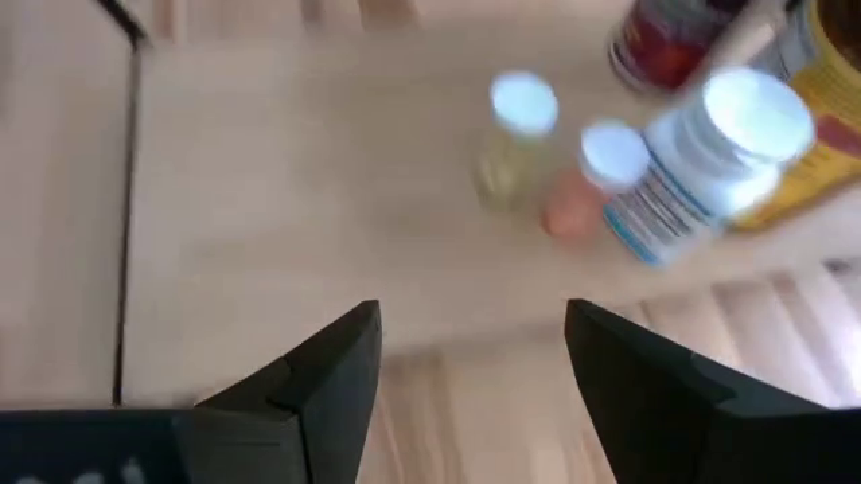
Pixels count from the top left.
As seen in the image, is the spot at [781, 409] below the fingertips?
yes

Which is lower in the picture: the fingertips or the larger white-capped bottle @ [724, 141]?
the fingertips

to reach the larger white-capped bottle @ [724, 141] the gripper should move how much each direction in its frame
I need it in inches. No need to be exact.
right 3 / up 1 / forward 2

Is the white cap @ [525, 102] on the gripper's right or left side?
right

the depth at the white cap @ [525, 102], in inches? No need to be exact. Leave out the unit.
7

